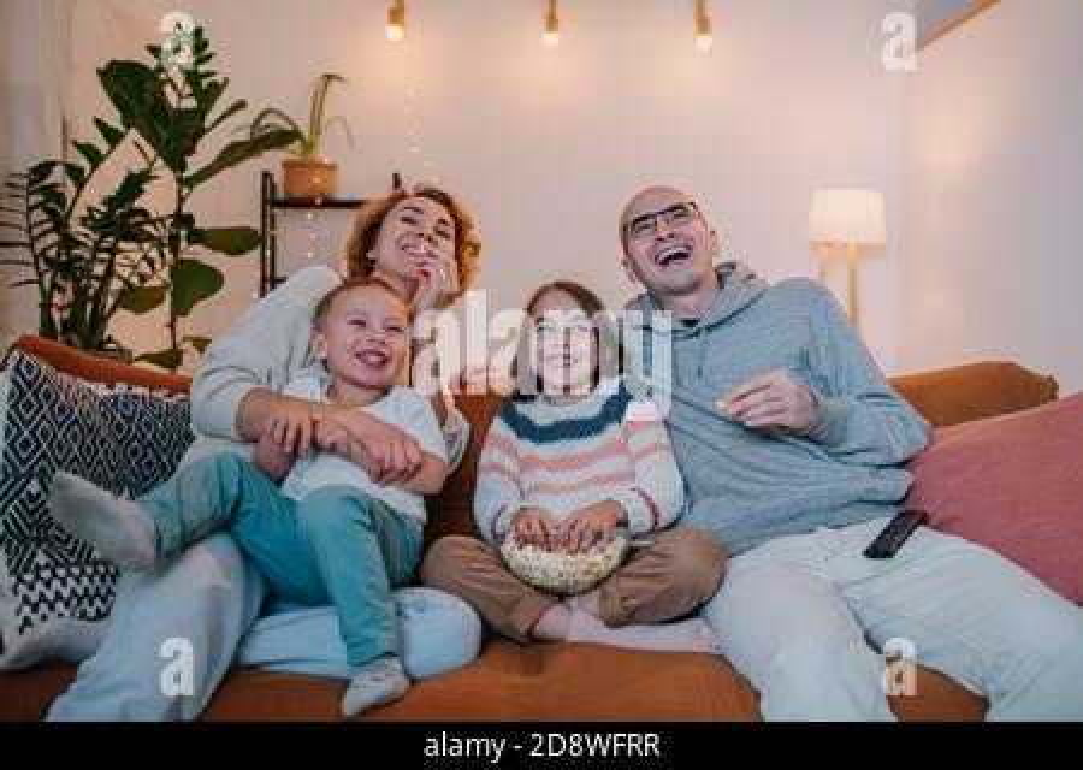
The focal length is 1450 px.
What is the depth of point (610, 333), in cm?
283.4
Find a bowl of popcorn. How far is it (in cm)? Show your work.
Position in the image: (564, 564)
Endpoints: (509, 566), (619, 564)
Size in the image = √((619 − 509)² + (566 − 564)²) = 110 px
True size ≈ 18.2 cm
Distance from the camera = focal length × true size / size in the image = 1450 × 18.2 / 110 = 239.9 cm
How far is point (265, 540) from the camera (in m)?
2.293
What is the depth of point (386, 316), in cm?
262.5
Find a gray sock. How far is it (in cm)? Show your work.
Position in the image: (102, 520)
Endpoints: (51, 484), (152, 559)
Size in the image = √((152 − 51)² + (559 − 484)²) = 126 px
True size ≈ 18.0 cm
Distance from the camera = focal length × true size / size in the image = 1450 × 18.0 / 126 = 207.1 cm
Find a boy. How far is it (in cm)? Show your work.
Position in the image: (309, 501)
Endpoints: (121, 569), (410, 391)
Size in the image = √((410 − 121)² + (569 − 391)²) = 339 px
True size ≈ 53.6 cm
Distance from the camera = focal length × true size / size in the image = 1450 × 53.6 / 339 = 229.3 cm
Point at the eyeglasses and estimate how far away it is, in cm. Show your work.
Position in the image: (667, 215)
Endpoints: (624, 232), (696, 208)
Size in the image = √((696 − 624)² + (232 − 208)²) = 76 px
True size ≈ 14.8 cm
Distance from the camera = focal length × true size / size in the image = 1450 × 14.8 / 76 = 282.4 cm
